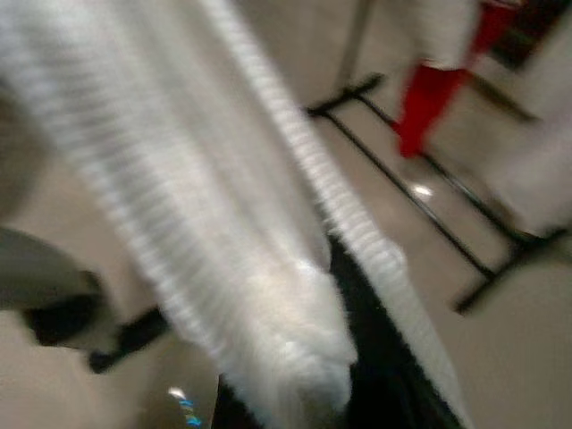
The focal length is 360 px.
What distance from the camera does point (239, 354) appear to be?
60 mm

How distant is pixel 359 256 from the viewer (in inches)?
2.80

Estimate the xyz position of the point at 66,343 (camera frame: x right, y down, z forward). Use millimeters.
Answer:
(-292, 175, 471)

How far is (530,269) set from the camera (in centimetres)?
89.6

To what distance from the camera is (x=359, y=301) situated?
6.4 cm

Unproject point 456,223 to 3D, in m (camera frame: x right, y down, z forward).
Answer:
(0.423, 0.032, 0.891)

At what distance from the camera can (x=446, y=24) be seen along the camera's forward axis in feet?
1.828

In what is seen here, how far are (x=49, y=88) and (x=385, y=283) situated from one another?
3.59 inches

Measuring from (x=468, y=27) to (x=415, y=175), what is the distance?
451 millimetres

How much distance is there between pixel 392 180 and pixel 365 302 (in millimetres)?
929

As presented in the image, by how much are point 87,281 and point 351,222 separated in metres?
0.488

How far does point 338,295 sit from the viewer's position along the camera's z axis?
0.213ft

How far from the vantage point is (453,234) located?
878mm

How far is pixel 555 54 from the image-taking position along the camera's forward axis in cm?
93.0

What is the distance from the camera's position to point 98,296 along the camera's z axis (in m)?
0.486

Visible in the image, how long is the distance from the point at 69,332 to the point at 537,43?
1233 mm

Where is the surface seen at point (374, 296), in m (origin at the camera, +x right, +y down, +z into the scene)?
(0.016, 0.015, 0.064)
